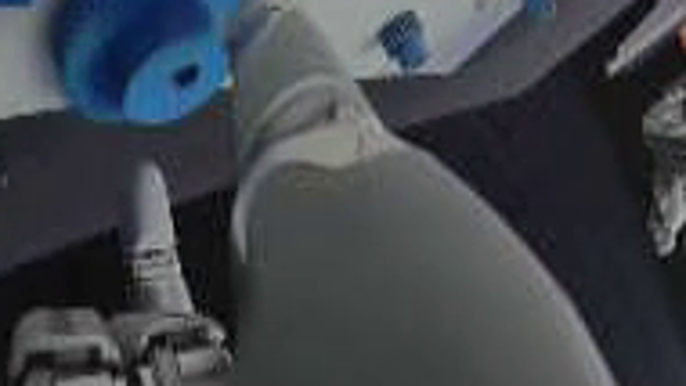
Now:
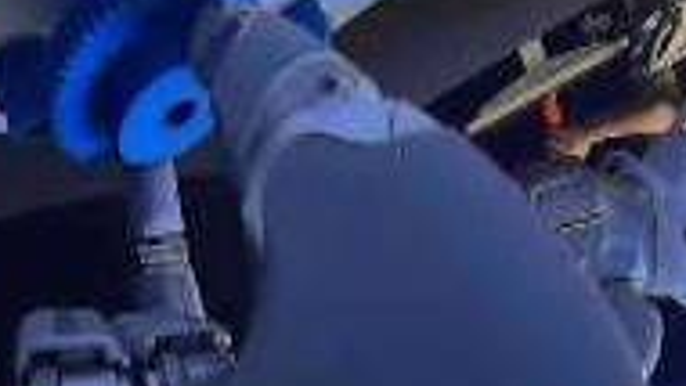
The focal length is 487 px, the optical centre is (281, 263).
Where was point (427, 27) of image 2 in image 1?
out of view
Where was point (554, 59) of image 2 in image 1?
out of view
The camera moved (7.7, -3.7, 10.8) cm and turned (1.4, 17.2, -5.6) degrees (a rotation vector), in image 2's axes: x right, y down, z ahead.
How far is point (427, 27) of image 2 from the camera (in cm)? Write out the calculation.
In image 1: out of view, so can't triangulate
Depth by eye ~ 31.8 cm
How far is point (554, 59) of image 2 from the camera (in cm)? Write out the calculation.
In image 1: out of view, so can't triangulate
Depth by eye ~ 135.1 cm
